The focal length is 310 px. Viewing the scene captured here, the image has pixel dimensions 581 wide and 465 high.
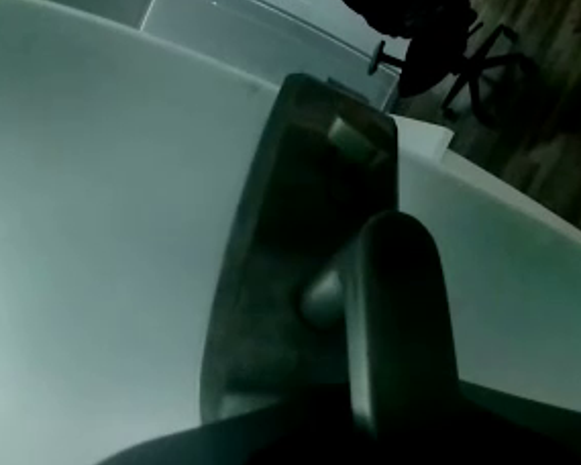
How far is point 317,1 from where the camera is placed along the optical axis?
2261 millimetres

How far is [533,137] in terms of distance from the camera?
40.25 inches

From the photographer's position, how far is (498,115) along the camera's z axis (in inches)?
50.27

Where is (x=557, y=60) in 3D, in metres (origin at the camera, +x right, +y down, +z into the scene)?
(1.144, -0.828, 0.928)

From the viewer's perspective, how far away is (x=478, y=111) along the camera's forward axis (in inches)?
53.94

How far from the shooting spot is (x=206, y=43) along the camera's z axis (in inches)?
94.92

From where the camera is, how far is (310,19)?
2.34m

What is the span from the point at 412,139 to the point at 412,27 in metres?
1.28

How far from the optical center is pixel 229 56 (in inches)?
96.77

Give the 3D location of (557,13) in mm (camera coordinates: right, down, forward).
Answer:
(1230, -1161, 946)

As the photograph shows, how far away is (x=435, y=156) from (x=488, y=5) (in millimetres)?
2064

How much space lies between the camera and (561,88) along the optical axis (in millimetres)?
891

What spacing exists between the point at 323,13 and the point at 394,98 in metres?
0.99

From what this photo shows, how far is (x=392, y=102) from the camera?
2637 mm

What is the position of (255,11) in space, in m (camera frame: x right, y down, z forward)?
(-0.401, -1.789, 2.328)
